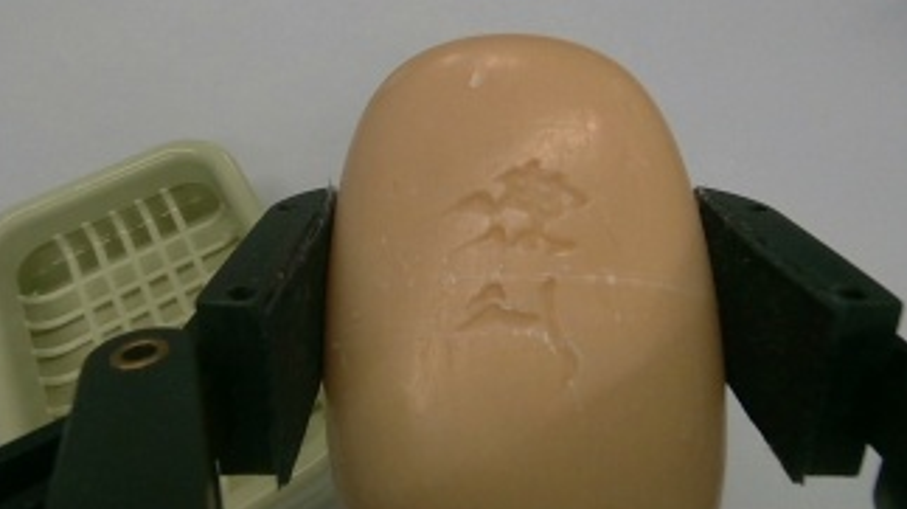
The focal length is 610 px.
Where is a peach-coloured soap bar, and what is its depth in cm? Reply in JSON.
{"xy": [526, 358], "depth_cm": 7.1}
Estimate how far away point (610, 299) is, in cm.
7.5
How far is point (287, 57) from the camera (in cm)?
27.4
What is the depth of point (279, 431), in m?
0.07
